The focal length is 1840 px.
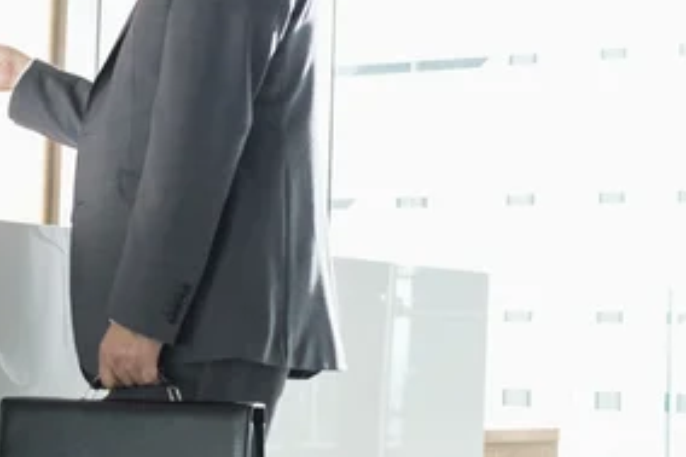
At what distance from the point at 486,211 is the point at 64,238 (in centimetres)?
312

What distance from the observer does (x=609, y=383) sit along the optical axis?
17.0 ft

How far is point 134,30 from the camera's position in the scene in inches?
85.2

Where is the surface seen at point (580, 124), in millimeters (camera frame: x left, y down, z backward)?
(-680, -298, -5317)

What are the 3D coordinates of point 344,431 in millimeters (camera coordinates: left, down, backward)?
(-2, 343, -3120)

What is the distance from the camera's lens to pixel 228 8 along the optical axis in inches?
81.3

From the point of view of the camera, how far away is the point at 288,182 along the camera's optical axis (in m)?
2.16

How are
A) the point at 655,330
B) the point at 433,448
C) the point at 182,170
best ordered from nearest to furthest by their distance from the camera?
the point at 182,170 → the point at 433,448 → the point at 655,330

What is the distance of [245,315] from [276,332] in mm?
51

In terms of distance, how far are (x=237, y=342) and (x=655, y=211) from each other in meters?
3.26

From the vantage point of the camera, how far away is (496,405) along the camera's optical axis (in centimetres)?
533

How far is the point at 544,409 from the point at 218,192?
11.0ft

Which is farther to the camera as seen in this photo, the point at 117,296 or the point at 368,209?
the point at 368,209

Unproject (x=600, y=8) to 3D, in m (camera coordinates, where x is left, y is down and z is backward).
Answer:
(-0.74, -0.63, -5.32)

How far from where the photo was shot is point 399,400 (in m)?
3.26

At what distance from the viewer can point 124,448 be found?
2.04 metres

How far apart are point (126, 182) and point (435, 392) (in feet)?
4.40

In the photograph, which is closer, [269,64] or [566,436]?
[269,64]

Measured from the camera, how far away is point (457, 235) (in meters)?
5.48

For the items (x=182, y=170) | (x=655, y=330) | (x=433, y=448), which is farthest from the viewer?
(x=655, y=330)

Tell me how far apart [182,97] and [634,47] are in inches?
134

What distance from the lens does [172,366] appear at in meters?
2.10

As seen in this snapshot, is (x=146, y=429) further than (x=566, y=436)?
No
